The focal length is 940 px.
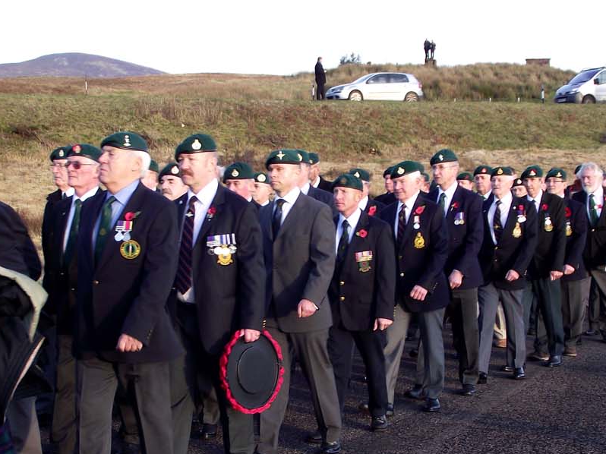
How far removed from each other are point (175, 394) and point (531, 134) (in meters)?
35.1

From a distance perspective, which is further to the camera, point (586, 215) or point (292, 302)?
point (586, 215)

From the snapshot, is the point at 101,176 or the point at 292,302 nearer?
the point at 101,176

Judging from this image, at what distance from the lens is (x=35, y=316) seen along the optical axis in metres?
4.72

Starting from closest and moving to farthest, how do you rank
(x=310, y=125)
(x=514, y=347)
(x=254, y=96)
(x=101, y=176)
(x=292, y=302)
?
(x=101, y=176) < (x=292, y=302) < (x=514, y=347) < (x=310, y=125) < (x=254, y=96)

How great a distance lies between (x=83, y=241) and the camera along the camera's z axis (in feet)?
18.2

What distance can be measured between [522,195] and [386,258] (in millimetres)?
3586

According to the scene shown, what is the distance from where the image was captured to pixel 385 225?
8010 mm

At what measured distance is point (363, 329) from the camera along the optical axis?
7836mm

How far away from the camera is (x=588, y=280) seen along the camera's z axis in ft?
38.6

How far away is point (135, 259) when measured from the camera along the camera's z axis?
5.38 meters

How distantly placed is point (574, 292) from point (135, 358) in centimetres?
735

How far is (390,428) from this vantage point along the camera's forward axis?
778cm

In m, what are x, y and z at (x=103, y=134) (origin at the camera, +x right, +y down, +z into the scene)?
(-6.69, -3.09, 31.53)

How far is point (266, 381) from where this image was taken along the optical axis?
6363 mm

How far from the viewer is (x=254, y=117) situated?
36637 millimetres

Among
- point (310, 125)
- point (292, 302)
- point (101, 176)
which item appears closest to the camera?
point (101, 176)

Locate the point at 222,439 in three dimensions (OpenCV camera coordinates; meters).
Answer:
(-0.65, 1.72, 7.49)

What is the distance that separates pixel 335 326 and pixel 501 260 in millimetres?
3086

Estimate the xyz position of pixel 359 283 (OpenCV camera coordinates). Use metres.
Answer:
(0.47, 0.47, 7.87)

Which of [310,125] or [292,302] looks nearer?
[292,302]

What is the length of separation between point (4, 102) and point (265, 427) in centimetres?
3007

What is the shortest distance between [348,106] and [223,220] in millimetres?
33183
